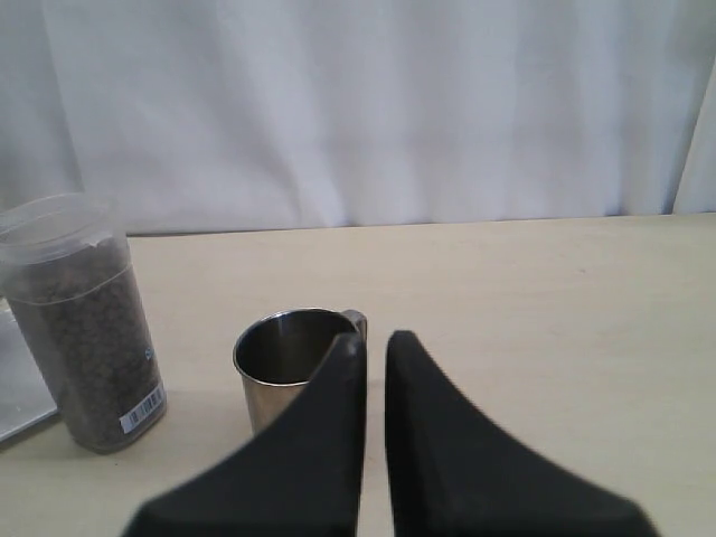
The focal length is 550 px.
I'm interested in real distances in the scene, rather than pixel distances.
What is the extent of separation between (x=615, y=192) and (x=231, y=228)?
1.550 feet

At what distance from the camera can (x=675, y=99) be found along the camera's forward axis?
0.573 metres

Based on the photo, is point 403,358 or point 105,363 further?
point 105,363

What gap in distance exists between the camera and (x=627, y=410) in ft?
1.269

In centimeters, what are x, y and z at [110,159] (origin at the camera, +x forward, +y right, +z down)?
(69.3, -30.7, -10.8)

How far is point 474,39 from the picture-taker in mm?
563

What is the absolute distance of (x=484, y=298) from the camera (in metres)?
0.532

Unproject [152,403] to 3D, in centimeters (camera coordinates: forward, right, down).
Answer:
(41.5, -15.2, 11.8)

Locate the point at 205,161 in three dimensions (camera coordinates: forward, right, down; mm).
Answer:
(678, -186, -103)

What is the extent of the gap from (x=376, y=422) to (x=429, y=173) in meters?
0.333

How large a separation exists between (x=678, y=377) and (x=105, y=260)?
0.414m

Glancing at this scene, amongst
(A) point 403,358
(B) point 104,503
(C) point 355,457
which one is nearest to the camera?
(C) point 355,457

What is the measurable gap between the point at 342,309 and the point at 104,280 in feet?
0.768

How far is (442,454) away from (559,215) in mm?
638

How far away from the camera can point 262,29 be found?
0.587 meters

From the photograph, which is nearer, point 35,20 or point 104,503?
point 104,503

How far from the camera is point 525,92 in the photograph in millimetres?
585

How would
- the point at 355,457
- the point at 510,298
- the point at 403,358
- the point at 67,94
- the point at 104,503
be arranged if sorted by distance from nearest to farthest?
the point at 355,457 → the point at 403,358 → the point at 104,503 → the point at 510,298 → the point at 67,94

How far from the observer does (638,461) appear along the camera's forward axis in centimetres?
34.7

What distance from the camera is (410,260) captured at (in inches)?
24.29

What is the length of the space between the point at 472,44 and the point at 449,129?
0.092 m

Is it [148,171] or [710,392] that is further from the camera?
[148,171]

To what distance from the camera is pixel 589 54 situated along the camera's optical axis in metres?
0.559
